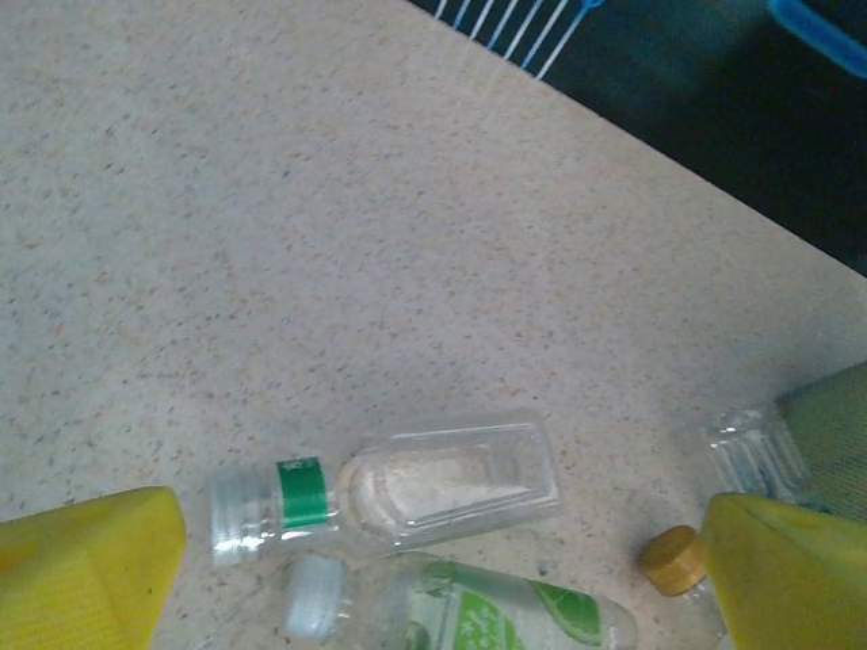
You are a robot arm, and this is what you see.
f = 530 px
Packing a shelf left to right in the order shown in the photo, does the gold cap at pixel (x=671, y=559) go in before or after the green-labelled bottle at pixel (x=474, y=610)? After
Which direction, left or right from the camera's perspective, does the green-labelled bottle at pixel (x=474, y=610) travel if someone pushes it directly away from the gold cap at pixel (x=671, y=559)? Left
